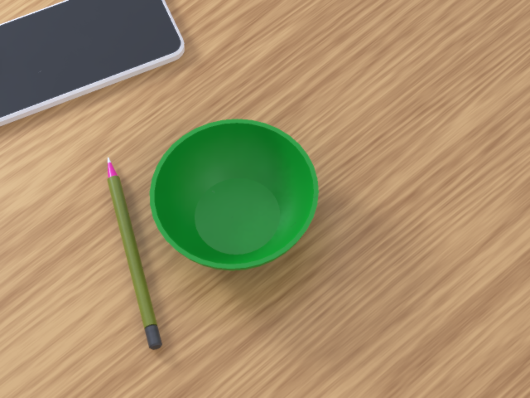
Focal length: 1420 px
What's the distance from my viewpoint to point (157, 51)? A rough figure will do. Answer: The distance from the camera to point (157, 51) is 97 cm.
How far is point (410, 134) from where the picture was taken? A rough figure will do. Answer: The z-distance from the camera to point (410, 134) is 94 cm.
In this picture, how far from the camera is point (79, 68)? A rough figure will do. Answer: Point (79, 68) appears at a camera distance of 96 cm.
Say the depth of the pen located at (133, 259). A rough figure will do. Answer: The pen located at (133, 259) sits 89 cm from the camera.
